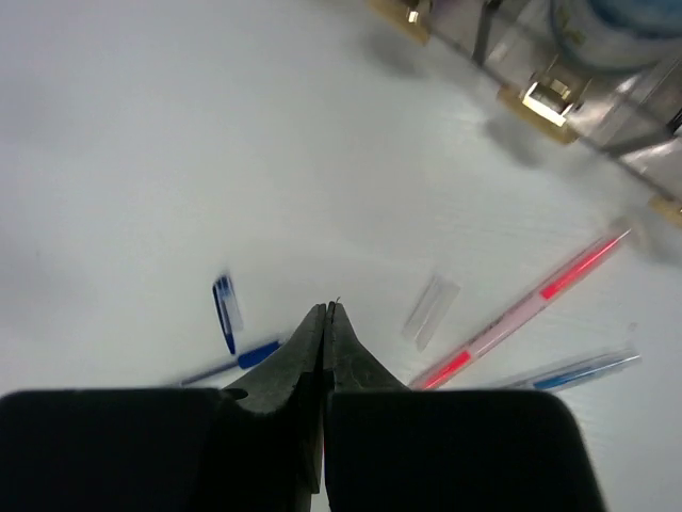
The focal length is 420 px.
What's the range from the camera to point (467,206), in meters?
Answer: Depth: 0.227 m.
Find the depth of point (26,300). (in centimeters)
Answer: 31.0 cm from the camera.
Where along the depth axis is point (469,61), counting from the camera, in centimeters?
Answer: Roughly 21.7 cm.
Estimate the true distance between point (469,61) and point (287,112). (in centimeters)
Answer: Approximately 10.3 cm.
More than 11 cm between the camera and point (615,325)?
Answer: Yep.
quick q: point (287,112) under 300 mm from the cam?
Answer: Yep.
